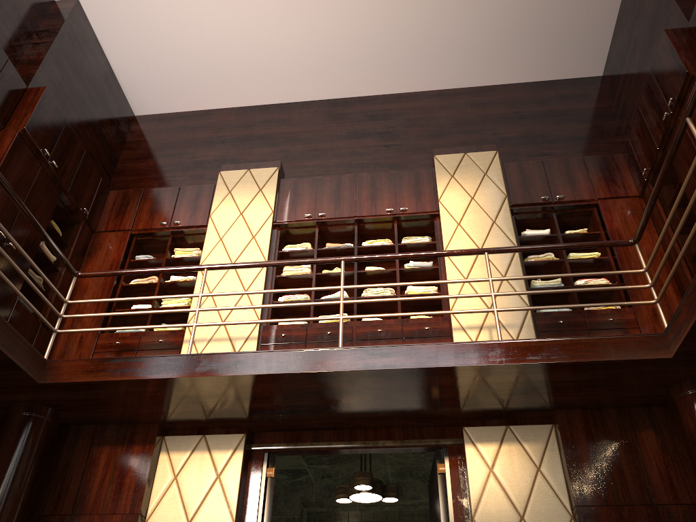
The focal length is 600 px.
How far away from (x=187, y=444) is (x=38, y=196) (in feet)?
7.84

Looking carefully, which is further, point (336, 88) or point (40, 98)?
point (336, 88)

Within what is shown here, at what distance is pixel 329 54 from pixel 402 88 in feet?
3.07

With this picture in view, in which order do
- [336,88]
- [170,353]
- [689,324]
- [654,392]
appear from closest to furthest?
[689,324], [654,392], [170,353], [336,88]

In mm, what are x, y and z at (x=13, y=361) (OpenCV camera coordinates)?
(-1972, 591, 3551)

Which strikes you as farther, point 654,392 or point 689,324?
point 654,392

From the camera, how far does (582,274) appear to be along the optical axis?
3.86 meters

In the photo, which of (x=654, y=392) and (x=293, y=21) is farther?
(x=293, y=21)

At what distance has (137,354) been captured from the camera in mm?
4784

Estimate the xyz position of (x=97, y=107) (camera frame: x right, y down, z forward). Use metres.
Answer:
(-2.66, -1.63, 6.39)

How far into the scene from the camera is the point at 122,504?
390 cm

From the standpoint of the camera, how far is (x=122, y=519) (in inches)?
151

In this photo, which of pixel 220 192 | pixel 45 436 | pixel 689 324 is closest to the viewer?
pixel 689 324

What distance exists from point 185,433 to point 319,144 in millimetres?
3488

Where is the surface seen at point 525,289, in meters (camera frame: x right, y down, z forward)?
(1.37, 0.22, 4.67)

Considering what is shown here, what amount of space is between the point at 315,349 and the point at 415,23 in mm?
4076

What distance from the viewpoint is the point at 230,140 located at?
6.79 meters

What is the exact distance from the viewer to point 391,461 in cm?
502

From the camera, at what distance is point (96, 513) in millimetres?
3887

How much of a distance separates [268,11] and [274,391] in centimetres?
417

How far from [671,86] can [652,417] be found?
2.42 m

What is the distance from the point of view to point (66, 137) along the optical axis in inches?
208

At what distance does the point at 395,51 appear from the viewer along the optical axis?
6542 millimetres
